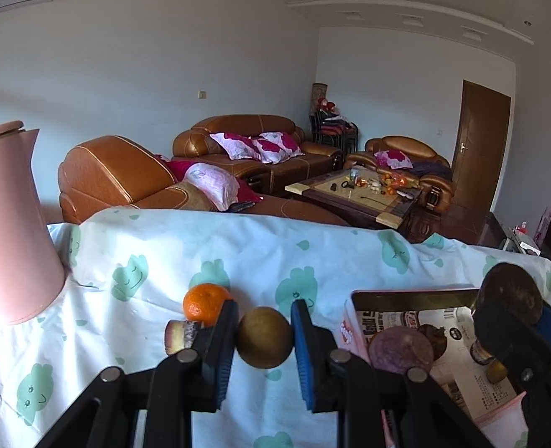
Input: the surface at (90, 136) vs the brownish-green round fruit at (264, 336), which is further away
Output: The surface at (90, 136)
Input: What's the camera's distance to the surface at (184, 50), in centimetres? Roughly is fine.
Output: 210 cm
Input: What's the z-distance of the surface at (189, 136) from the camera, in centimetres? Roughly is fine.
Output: 234 cm
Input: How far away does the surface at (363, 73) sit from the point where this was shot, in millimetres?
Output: 3717 mm
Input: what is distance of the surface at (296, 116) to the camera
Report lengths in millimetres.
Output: 4052 mm
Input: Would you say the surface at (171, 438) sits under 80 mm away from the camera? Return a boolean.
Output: True
